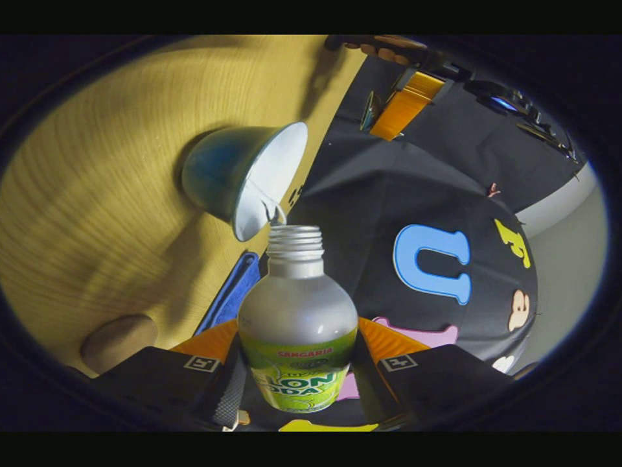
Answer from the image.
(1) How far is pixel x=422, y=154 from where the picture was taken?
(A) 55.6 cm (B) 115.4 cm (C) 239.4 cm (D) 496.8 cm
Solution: (A)
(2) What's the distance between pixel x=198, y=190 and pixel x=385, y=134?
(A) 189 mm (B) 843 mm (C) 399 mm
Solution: (A)
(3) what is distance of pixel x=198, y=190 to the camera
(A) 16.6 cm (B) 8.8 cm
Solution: (B)
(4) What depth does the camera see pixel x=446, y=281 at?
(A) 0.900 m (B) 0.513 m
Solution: (B)
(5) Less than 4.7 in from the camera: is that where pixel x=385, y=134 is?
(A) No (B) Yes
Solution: (A)
